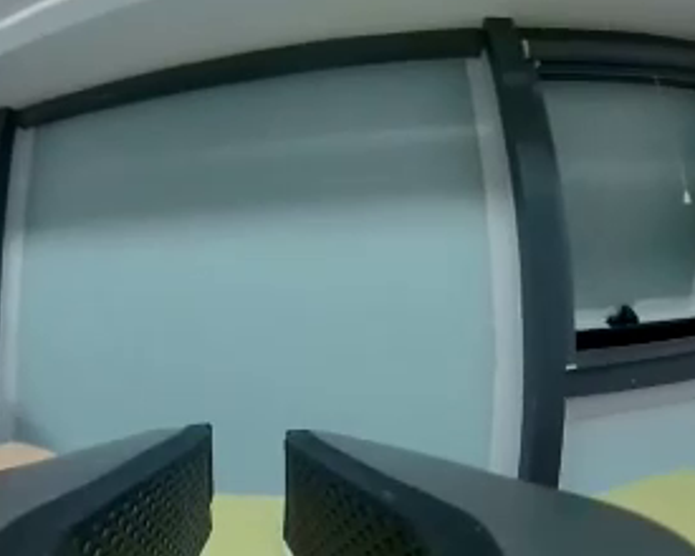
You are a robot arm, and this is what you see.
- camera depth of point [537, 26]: 90.2 centimetres
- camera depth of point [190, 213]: 97.4 centimetres
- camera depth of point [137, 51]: 83.1 centimetres
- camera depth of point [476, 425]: 93.2 centimetres
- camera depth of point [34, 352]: 95.8 centimetres
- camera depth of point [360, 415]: 93.8 centimetres
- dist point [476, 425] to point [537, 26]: 103.6 centimetres
